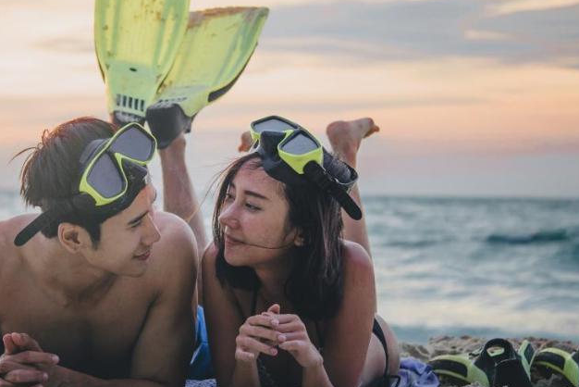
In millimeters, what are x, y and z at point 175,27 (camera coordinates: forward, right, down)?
(6442, -832, -1214)

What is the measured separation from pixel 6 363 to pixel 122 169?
932 millimetres

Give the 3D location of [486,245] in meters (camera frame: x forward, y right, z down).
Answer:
(20.19, 4.20, 1.11)

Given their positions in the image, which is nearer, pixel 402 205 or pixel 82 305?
pixel 82 305

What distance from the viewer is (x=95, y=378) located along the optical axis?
4.15 metres

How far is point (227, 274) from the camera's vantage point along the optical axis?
4.26 meters

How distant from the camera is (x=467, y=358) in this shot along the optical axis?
5.27 metres

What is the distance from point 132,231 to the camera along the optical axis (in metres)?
3.80

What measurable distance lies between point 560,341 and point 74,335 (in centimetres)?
392

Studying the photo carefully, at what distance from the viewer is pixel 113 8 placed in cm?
639

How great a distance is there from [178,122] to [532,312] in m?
6.68

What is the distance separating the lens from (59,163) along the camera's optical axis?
380 cm

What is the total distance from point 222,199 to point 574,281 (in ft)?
37.0

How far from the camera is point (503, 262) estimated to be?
17.0m

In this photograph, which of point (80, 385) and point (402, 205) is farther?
point (402, 205)

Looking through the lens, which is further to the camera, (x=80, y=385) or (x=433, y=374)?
(x=433, y=374)

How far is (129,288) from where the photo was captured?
4.14 metres

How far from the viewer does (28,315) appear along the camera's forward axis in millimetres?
4098

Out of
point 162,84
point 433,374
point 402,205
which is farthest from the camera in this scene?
point 402,205

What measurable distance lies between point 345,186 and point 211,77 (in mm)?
2353

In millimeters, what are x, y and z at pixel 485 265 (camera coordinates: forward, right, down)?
(16377, 3387, 1236)

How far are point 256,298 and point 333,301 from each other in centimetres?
38

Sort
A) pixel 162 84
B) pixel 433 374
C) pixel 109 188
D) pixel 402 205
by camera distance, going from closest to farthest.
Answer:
pixel 109 188
pixel 433 374
pixel 162 84
pixel 402 205
